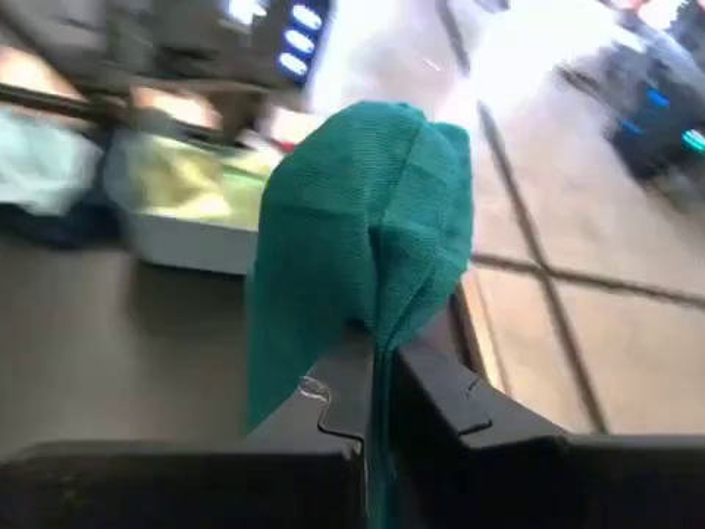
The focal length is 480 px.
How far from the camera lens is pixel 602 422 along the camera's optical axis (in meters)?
1.84

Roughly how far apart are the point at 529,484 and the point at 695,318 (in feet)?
9.71

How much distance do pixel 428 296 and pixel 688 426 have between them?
7.858 feet

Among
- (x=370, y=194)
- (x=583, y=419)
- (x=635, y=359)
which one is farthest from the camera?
(x=635, y=359)

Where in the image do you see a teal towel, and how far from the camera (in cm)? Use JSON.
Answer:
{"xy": [363, 243], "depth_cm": 10.1}

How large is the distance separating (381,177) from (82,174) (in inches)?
23.78

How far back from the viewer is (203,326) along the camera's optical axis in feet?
1.94

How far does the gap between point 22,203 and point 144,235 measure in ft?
0.50

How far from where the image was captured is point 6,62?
64.5cm

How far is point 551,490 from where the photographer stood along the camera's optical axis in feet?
0.13

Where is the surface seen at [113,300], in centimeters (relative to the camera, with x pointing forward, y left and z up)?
(57.1, 29.0, -4.4)

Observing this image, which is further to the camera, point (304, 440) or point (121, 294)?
point (121, 294)

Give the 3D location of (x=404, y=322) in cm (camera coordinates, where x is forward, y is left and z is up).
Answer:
(10.0, -1.1, -1.2)

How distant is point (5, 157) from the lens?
0.55 metres

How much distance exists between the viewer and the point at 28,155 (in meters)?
0.57

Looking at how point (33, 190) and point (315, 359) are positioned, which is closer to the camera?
point (315, 359)

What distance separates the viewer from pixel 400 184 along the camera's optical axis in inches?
4.22

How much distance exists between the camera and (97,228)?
1.979ft
